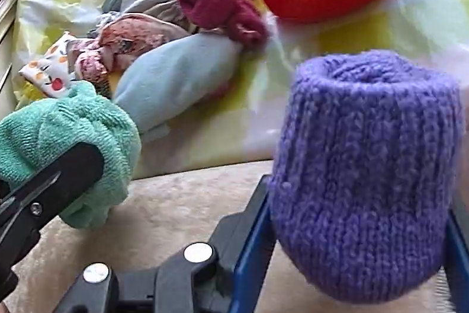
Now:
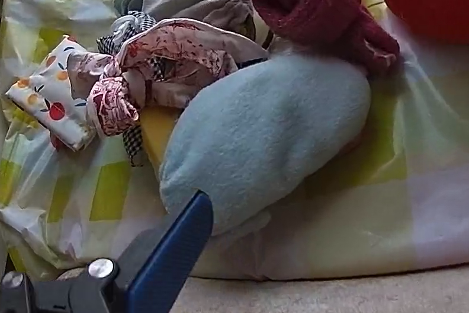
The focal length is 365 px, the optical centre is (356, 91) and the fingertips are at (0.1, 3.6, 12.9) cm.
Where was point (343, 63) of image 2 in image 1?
[227, 38]
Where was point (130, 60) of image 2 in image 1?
[104, 40]
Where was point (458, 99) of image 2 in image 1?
[292, 58]
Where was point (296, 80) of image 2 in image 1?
[191, 47]
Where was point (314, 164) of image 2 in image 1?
[194, 95]
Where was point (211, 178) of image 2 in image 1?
[135, 100]
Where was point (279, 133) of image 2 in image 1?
[176, 76]
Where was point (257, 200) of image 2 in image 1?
[160, 115]
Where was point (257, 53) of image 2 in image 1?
[182, 35]
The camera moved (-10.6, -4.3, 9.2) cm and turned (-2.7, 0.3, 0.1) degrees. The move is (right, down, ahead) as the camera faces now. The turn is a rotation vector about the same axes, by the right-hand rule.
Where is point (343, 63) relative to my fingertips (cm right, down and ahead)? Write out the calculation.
In image 1: (227, 38)
Lens distortion: too large to triangulate
Depth by eye ~ 19.4 cm
Right of the camera = (x - centre x) * depth / focal length = (343 - 356) * 19.4 / 365 = -0.7 cm
Down from the camera = (y - centre y) * depth / focal length = (63 - 91) * 19.4 / 365 = -1.5 cm
Offset = (right, down, depth) - fingertips = (-0.7, -1.5, 19.4) - (0.1, 3.6, 12.9) = (-0.8, -5.1, 6.5) cm
Would the fingertips close on that exact spot? no
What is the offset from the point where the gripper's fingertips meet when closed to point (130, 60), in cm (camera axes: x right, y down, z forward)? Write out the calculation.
In image 1: (104, 40)
Lens distortion: too large to triangulate
Depth by eye ~ 19.3 cm
Right of the camera ~ -13.9 cm
Down from the camera ~ -1.9 cm
Offset = (right, down, depth) - fingertips = (-13.9, -1.9, 19.3) - (0.1, 3.6, 12.9) = (-14.0, -5.5, 6.4) cm
Would the fingertips close on that exact spot? no
